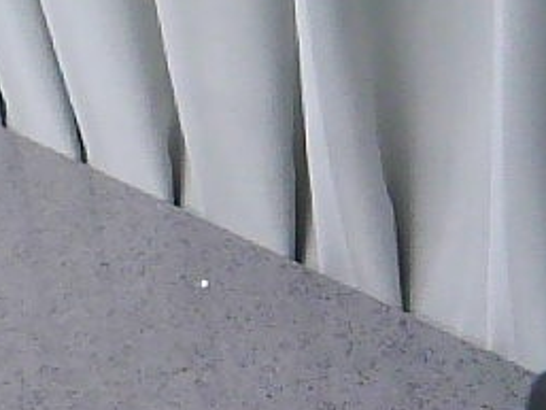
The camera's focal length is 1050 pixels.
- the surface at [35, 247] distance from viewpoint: 0.82 m.
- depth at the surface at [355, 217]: 0.70 m.
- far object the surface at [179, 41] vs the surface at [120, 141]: The surface at [120, 141].
